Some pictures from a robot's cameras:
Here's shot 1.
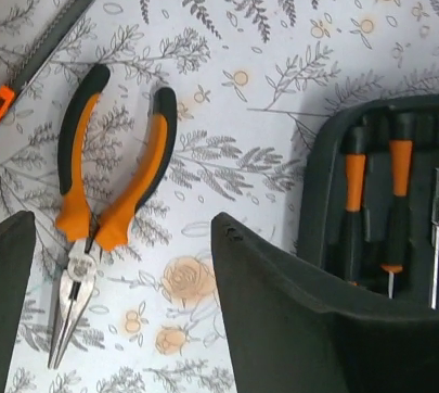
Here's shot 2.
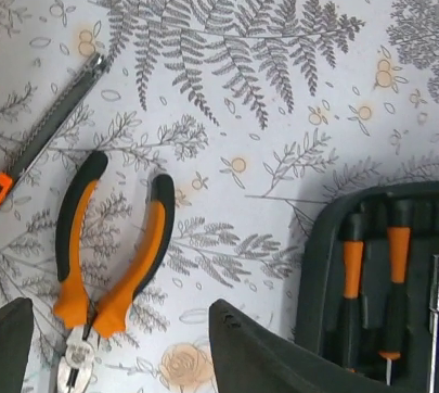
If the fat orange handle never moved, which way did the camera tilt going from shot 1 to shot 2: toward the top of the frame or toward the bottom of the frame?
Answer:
toward the top of the frame
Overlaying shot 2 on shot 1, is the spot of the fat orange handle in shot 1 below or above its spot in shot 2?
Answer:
above
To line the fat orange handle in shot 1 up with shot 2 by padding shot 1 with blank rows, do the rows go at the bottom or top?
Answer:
top
